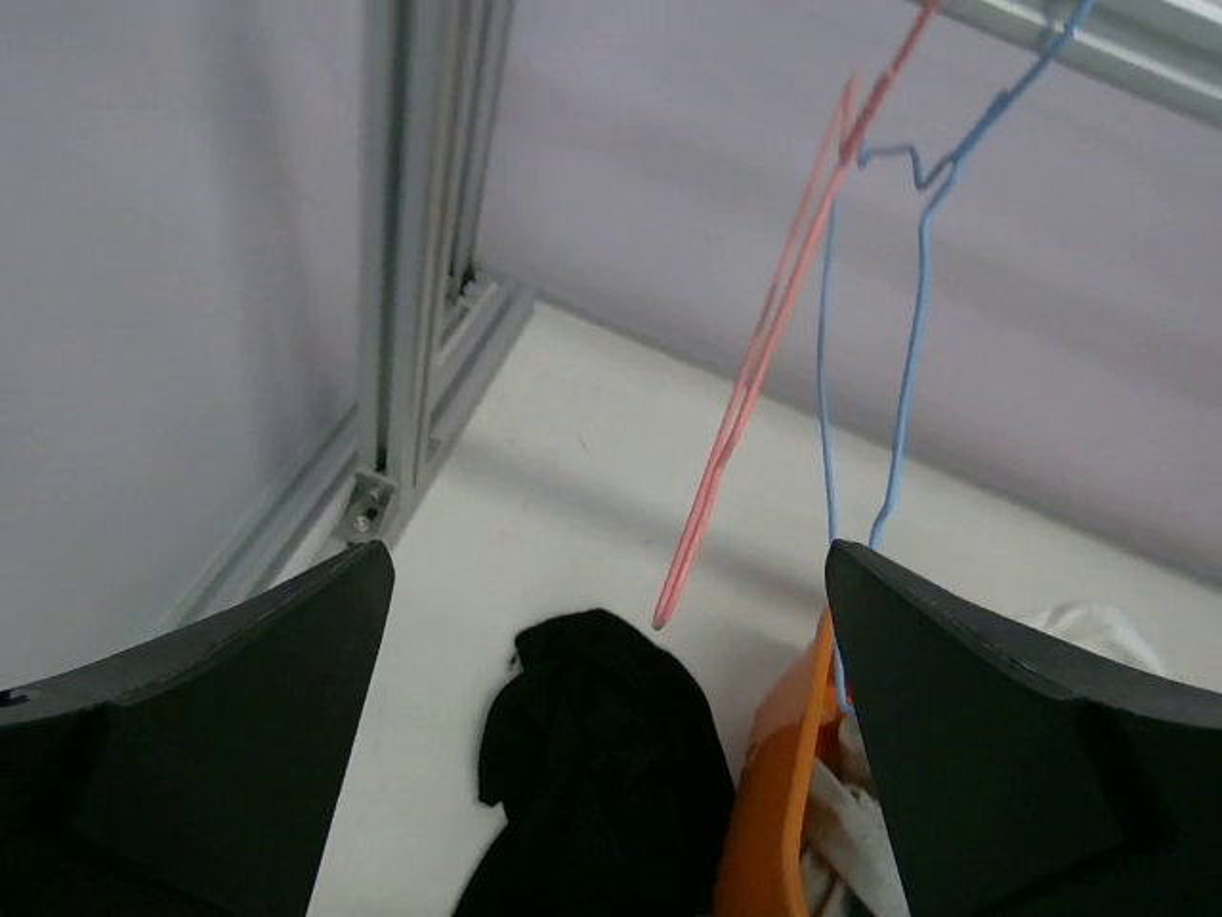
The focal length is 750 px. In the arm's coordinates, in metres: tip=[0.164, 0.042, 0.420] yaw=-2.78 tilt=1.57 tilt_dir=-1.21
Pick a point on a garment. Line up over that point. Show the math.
Garment: pixel (604, 768)
Spot straight below the gripper: (450, 905)
Offset right in the picture ~ 0.087 m
Offset up in the picture ~ 0.076 m
Picture right, in the arm's axes = (cos(yaw), sin(yaw)) = (cos(-2.78), sin(-2.78)) = (-0.935, -0.354)
Picture up, in the arm's axes = (-sin(yaw), cos(yaw)) = (0.354, -0.935)
Move = offset right * picture right + offset up * picture up = 0.087 * (-0.935, -0.354) + 0.076 * (0.354, -0.935) = (-0.054, -0.102) m
Target = tip + move = (0.164, 0.042) + (-0.054, -0.102) = (0.110, -0.060) m
Distance to move = sqrt((-0.054)**2 + (-0.102)**2) = 0.115 m
Lined up before the move (within 0.02 m)? 0.115 >= 0.02, so no
